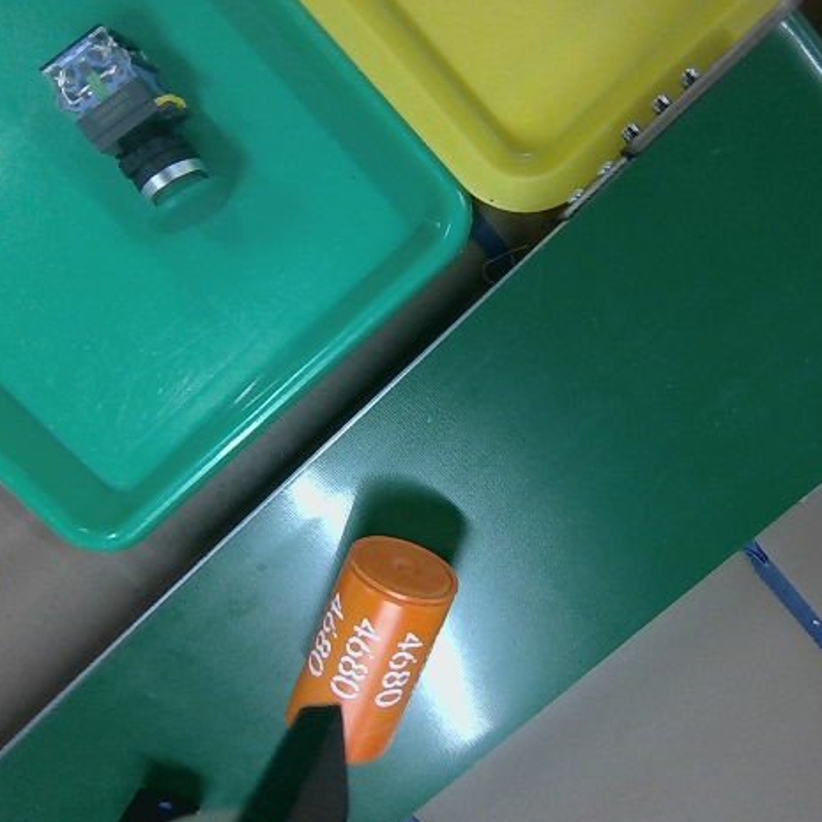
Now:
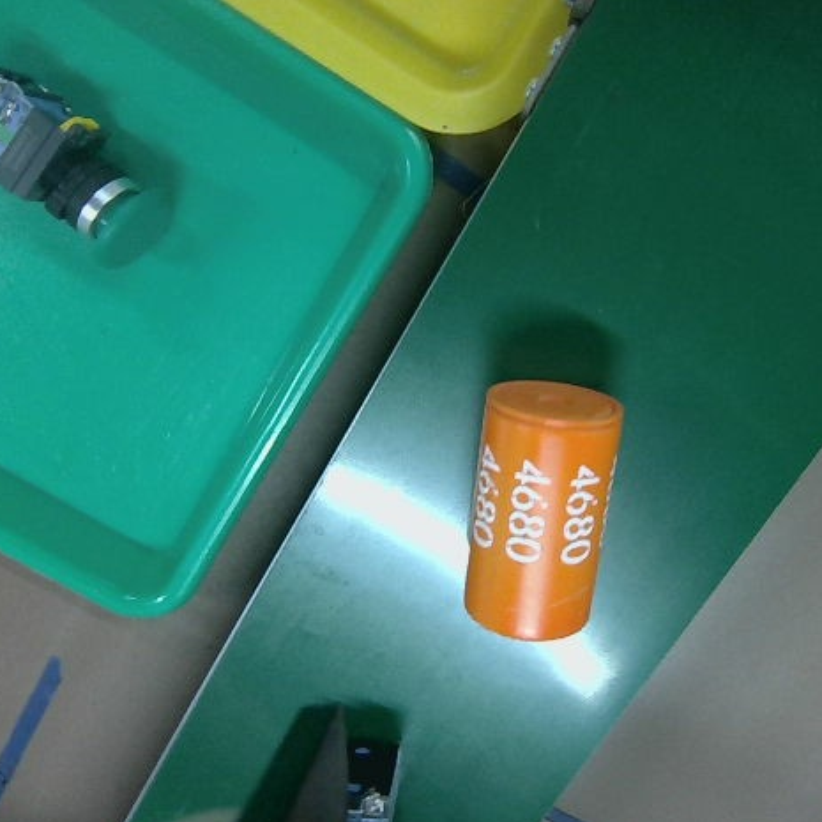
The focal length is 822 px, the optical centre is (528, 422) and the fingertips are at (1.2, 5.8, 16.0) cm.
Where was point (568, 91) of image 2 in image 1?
[602, 219]
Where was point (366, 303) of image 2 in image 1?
[378, 327]
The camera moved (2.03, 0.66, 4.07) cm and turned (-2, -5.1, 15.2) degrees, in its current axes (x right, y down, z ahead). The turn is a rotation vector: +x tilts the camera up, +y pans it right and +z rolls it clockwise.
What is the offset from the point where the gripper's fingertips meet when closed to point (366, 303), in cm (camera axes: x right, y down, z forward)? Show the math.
In image 1: (378, 327)
Lens distortion: small
With the camera's turn undone = (378, 327) rotated by (2, 5.1, -15.2) degrees = (428, 332)
Disparity in x = 428 - 366 = 62 px
Pixels from centre = 428 - 528 = -100 px
Depth = (focal length * move right - pixels from centre * move ahead) / disparity = (822 * 2.03 - (-100) * 4.07) / 62 = (1668.66 - (-407)) / 62 = 2075.66 / 62 = 33.5 cm
Right of the camera = (x - centre x) * depth / focal length = (366 - 528) * 33.5 / 822 = -6.6 cm
Down from the camera = (y - centre y) * depth / focal length = (303 - 422) * 33.5 / 822 = -4.8 cm
Offset = (right, down, depth) - fingertips = (-6.6, -4.8, 33.5) - (1.2, 5.8, 16.0) = (-7.8, -10.6, 17.5) cm
Between the fingers? no
